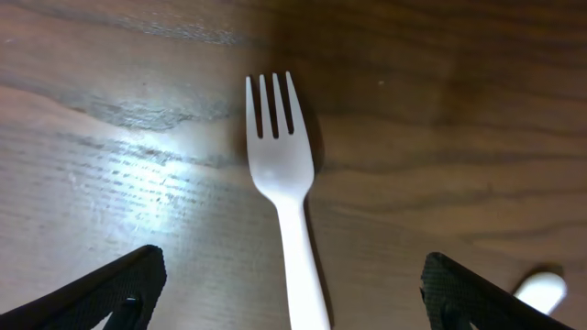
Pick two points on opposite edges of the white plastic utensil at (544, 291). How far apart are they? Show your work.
True size ~ 2.0 cm
Edges: (527, 279), (559, 302)
Apparent size = sqrt((559 - 527)**2 + (302 - 279)**2) = 39 px
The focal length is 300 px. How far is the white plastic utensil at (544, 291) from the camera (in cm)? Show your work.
Depth = focal length * true size / apparent size = 300 * 2.0 / 39 = 15.4 cm
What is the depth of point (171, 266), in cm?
15.5
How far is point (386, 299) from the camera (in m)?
0.169
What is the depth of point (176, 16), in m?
0.108
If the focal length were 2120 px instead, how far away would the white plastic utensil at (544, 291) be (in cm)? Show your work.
Depth = focal length * true size / apparent size = 2120 * 2.0 / 39 = 108.7 cm
